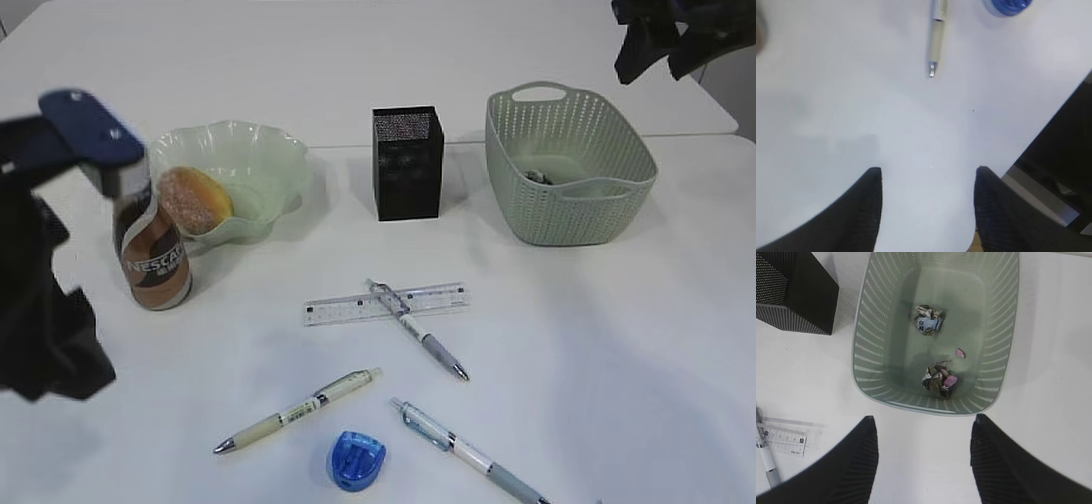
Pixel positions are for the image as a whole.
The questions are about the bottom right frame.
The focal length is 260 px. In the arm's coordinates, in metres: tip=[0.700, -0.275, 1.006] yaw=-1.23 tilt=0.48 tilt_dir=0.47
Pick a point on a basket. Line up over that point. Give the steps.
Basket: pixel (864, 336)
Spot straight below the gripper: (930, 395)
Error right in the image ≈ -0.071 m
Error up in the image ≈ 0.067 m
Image right, in the arm's axes = (cos(yaw), sin(yaw)) = (cos(-1.23), sin(-1.23)) = (0.334, -0.942)
Image up, in the arm's axes = (-sin(yaw), cos(yaw)) = (0.942, 0.334)
Move = error right × image right + error up × image up = -0.071 × (0.334, -0.942) + 0.067 × (0.942, 0.334) = (0.039, 0.089) m
New position = tip + move = (0.700, -0.275) + (0.039, 0.089) = (0.739, -0.186) m
Distance to move = √(0.039² + 0.089²) = 0.097 m
Lined up before moving (within 0.02 m)? 0.097 ≥ 0.02, so no
